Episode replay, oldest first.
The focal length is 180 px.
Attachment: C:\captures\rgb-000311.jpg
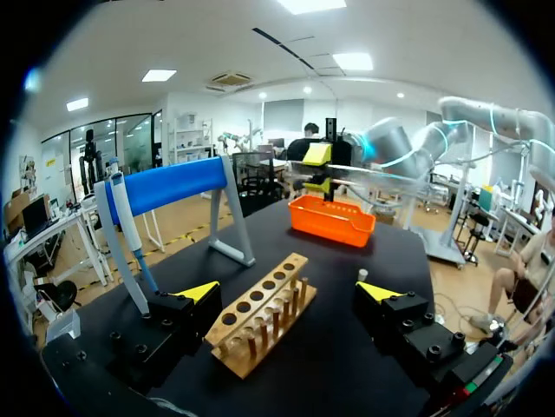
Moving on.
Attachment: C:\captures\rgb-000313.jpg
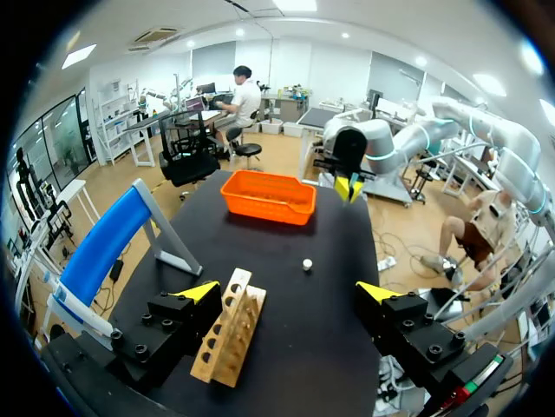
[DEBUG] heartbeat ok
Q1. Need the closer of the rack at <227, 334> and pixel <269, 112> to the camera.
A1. The rack at <227, 334>

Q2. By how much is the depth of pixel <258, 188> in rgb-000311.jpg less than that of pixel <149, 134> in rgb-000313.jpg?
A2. 1612 mm

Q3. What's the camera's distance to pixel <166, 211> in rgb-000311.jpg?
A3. 2642 mm

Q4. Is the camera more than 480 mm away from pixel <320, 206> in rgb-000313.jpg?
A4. Yes

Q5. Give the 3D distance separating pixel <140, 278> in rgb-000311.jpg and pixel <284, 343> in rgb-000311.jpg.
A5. 392 mm

